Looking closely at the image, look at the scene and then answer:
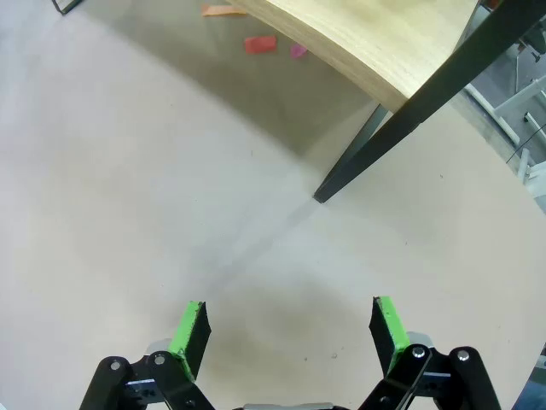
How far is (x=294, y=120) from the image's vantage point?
279 millimetres

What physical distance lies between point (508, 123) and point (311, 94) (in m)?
1.822

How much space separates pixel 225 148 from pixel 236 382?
205mm

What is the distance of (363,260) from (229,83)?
0.209 metres

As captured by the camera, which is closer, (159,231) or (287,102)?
(159,231)

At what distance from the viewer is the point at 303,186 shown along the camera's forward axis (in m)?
0.269

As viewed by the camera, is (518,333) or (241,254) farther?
(518,333)

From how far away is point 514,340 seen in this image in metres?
0.274

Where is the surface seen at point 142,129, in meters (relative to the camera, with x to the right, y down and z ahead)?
(-0.122, -0.079, 0.260)

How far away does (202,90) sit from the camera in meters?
0.273

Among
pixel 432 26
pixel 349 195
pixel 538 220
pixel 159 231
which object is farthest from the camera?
pixel 538 220

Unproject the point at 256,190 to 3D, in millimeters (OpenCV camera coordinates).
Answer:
(-15, -21, 263)

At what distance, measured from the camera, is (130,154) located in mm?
255

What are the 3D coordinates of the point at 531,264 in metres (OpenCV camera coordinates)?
(0.336, 0.065, 0.293)

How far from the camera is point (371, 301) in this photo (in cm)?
26.0

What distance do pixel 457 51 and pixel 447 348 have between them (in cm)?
29.2

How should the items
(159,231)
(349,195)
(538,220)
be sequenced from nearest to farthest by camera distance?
(159,231) < (349,195) < (538,220)

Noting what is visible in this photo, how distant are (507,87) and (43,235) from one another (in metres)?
2.211

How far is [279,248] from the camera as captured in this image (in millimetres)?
258

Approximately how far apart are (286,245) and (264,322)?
2.67 inches

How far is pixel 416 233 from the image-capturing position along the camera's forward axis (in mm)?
276

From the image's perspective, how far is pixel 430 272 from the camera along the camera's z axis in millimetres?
272
